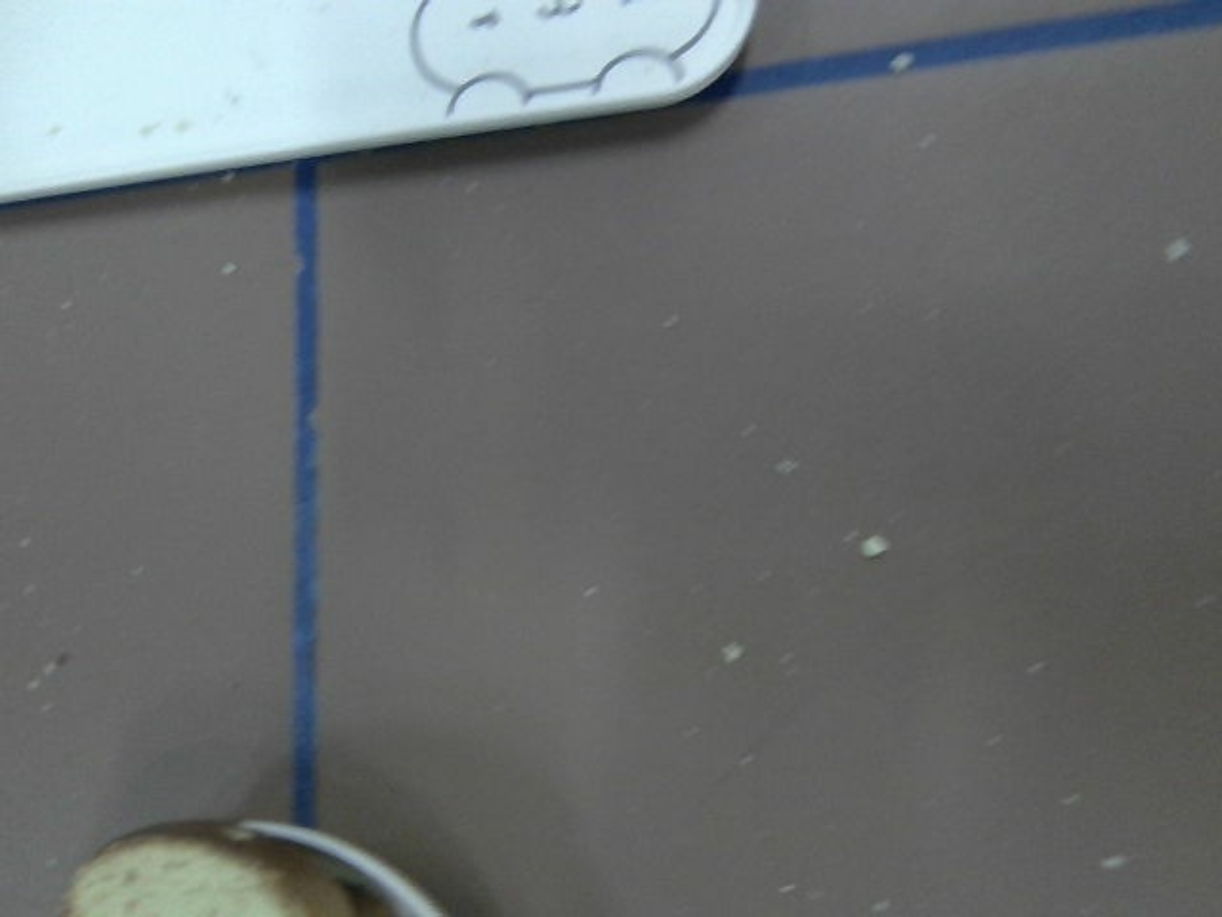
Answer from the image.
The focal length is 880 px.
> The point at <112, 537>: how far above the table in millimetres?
0 mm
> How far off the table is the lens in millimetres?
303 mm
